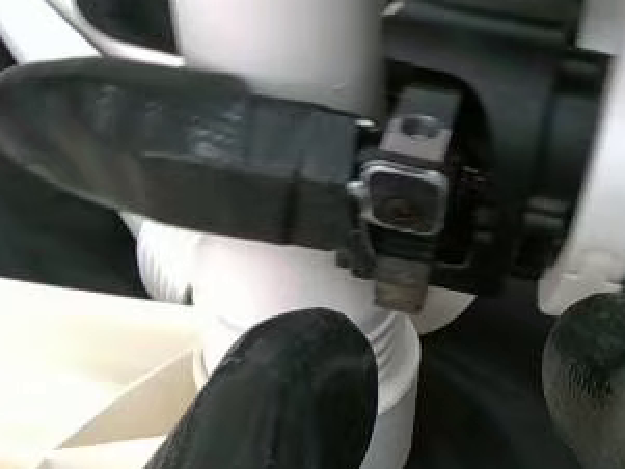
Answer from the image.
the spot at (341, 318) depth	4.0 in
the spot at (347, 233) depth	5.2 in
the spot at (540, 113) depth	4.7 in
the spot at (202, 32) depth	5.3 in
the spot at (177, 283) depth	8.9 in
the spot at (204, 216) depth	5.4 in
